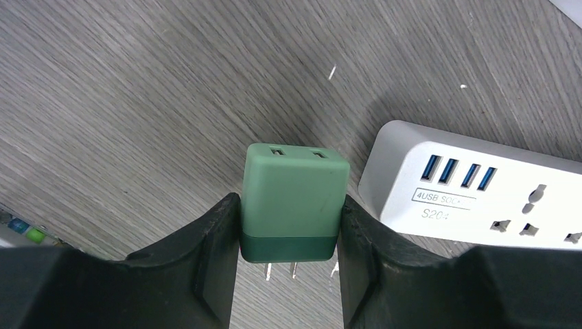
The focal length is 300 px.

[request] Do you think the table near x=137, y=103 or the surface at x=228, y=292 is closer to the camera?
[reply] The surface at x=228, y=292
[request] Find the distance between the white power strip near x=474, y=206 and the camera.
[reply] 14.4 centimeters
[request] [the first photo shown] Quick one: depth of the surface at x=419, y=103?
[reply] 15.2 centimeters
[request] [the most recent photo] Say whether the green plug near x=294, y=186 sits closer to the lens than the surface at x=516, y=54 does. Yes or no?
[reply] Yes
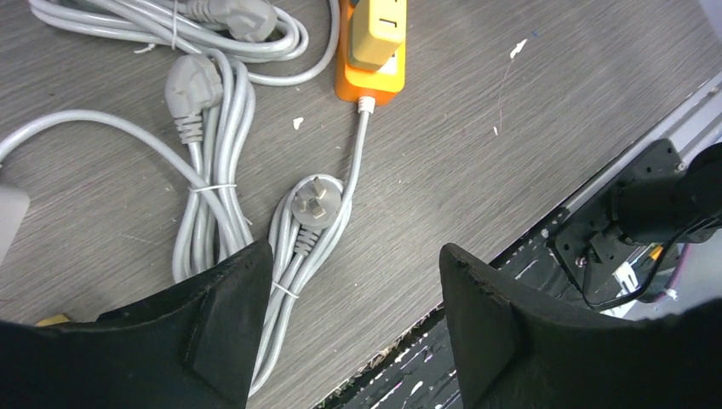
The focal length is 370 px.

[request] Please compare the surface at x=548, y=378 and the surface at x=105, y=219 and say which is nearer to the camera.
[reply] The surface at x=548, y=378
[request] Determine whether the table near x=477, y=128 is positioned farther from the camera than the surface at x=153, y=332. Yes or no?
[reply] Yes
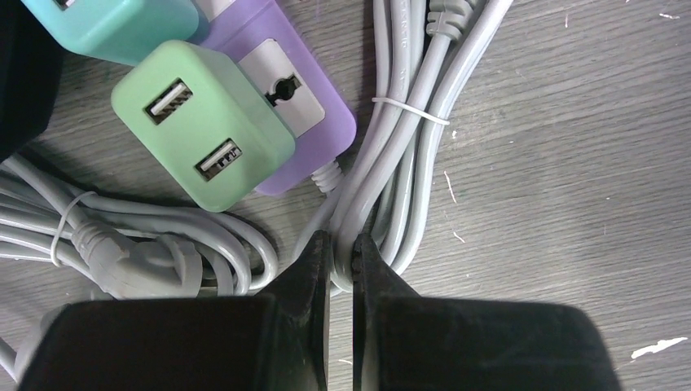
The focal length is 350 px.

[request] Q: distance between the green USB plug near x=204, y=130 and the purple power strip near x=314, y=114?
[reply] 5.0 centimeters
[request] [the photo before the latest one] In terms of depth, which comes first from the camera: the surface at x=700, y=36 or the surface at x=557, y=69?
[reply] The surface at x=557, y=69
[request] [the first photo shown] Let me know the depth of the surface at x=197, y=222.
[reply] 10.4 centimeters
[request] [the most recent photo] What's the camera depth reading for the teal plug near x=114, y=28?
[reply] 8.0 centimeters
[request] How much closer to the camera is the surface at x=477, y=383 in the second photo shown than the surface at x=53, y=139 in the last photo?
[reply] 6.4 centimeters
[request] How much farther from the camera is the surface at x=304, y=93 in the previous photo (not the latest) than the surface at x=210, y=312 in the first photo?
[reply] 20.6 centimeters
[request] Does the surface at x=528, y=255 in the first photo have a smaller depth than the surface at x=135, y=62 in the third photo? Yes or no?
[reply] Yes
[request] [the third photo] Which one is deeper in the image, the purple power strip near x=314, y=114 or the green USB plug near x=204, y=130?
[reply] The purple power strip
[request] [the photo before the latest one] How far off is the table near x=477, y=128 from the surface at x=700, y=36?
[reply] 34.7 centimeters
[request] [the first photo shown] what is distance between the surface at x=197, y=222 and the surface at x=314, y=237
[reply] 4.8 centimeters
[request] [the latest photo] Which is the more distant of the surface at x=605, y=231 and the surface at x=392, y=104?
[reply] The surface at x=605, y=231
